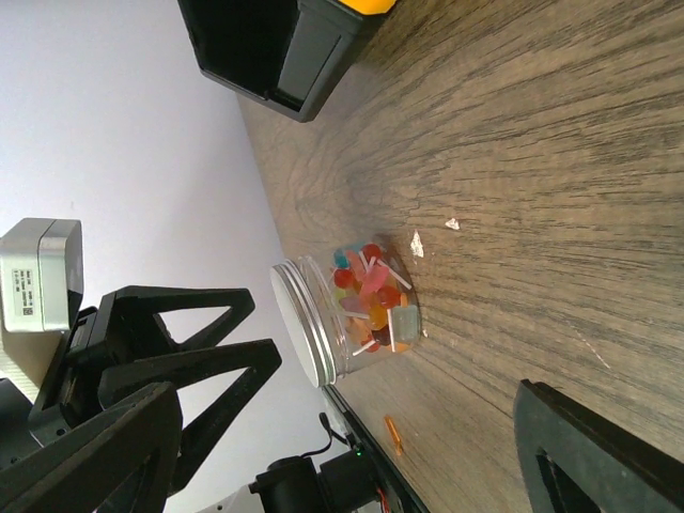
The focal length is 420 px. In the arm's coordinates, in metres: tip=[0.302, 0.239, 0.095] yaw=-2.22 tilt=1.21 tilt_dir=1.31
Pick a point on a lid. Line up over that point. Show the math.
Lid: pixel (300, 312)
Going straight down, the gripper lands at: (621, 299)
Offset right in the image ~ -0.105 m
Offset up in the image ~ -0.103 m
Image right, in the arm's axes = (cos(yaw), sin(yaw)) = (cos(-2.22), sin(-2.22)) = (-0.605, -0.797)
Image up, in the arm's axes = (-sin(yaw), cos(yaw)) = (0.797, -0.605)
Move = offset right * image right + offset up * image up = -0.105 * (-0.605, -0.797) + (-0.103) * (0.797, -0.605) = (-0.019, 0.146) m
New position = tip + move = (0.302, 0.239) + (-0.019, 0.146) = (0.283, 0.385) m
Length of the move = sqrt((-0.019)**2 + 0.146**2) = 0.147 m
Already lined up (within 0.02 m)? 0.147 >= 0.02, so no
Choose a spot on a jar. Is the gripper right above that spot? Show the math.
Jar: pixel (347, 304)
Going straight down, the gripper lands at: (621, 299)
Offset right in the image ~ -0.102 m
Offset up in the image ~ -0.104 m
Image right, in the arm's axes = (cos(yaw), sin(yaw)) = (cos(-2.22), sin(-2.22)) = (-0.605, -0.797)
Image up, in the arm's axes = (-sin(yaw), cos(yaw)) = (0.797, -0.605)
Move = offset right * image right + offset up * image up = -0.102 * (-0.605, -0.797) + (-0.104) * (0.797, -0.605) = (-0.021, 0.144) m
New position = tip + move = (0.302, 0.239) + (-0.021, 0.144) = (0.281, 0.383) m
Length of the move = sqrt((-0.021)**2 + 0.144**2) = 0.146 m
Lined up (within 0.02 m)? 0.146 >= 0.02, so no
